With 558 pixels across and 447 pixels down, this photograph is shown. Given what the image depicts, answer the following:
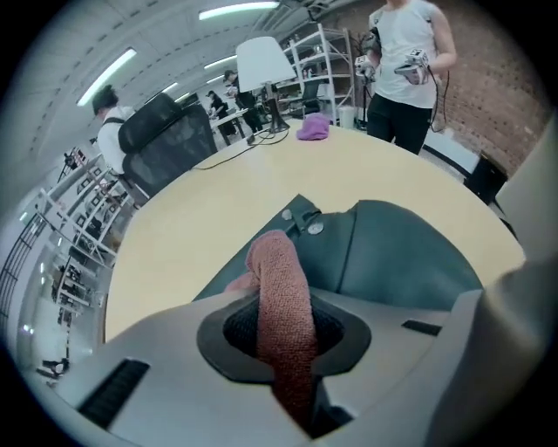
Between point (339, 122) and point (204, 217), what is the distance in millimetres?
3243

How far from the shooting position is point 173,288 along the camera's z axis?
18.2 cm

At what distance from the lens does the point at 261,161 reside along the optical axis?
0.357 meters

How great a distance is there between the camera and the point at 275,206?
23.3cm

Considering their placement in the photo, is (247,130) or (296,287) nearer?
(296,287)

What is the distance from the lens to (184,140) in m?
0.505

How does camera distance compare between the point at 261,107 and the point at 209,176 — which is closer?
the point at 209,176

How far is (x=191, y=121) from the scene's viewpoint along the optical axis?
0.477 metres

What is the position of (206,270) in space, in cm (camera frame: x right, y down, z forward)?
(-11.7, 7.9, 18.9)

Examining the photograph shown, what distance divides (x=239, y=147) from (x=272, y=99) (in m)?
0.239

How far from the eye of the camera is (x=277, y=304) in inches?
2.78

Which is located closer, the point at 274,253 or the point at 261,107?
the point at 274,253

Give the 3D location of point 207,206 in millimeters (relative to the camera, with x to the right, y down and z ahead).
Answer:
(-174, -36, 296)

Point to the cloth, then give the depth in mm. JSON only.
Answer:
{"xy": [274, 261], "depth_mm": 91}

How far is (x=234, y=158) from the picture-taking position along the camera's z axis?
43.2 cm

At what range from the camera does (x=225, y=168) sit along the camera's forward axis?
40.0cm

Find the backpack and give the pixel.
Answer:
[410,254]

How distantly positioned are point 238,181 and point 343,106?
3237 millimetres

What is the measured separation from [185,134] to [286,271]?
768mm
